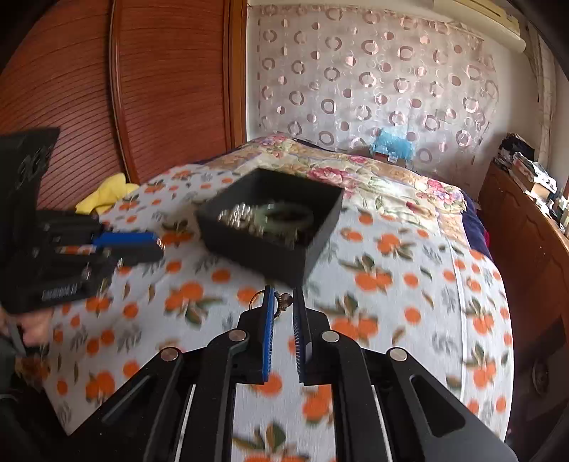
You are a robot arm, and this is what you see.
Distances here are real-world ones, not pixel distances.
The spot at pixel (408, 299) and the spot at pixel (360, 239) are 0.103 metres apart.
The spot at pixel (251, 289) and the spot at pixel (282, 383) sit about 0.099 metres from each other.
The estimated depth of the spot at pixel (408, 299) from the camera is 0.202 metres.
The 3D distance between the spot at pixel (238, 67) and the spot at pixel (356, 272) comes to 2.282 metres.
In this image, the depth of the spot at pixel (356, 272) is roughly 0.232 metres.
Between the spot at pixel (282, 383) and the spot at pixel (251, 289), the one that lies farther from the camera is the spot at pixel (251, 289).
